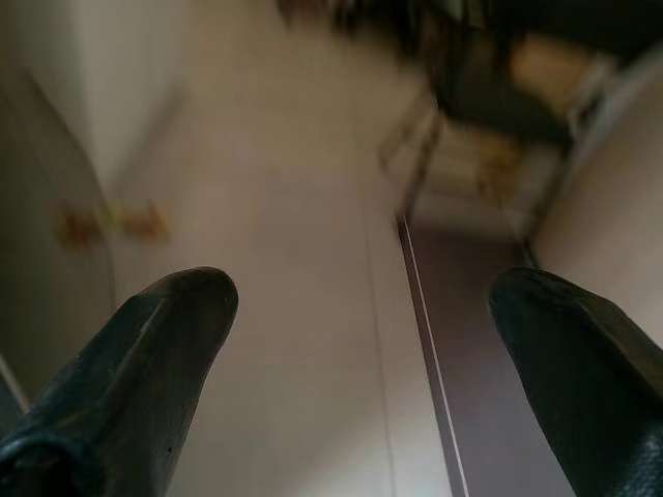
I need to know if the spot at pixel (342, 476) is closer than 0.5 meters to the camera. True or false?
false

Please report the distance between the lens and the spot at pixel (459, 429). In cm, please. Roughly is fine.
95 centimeters

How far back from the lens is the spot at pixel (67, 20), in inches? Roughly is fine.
33 inches

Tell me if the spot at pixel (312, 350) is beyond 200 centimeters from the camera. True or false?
false

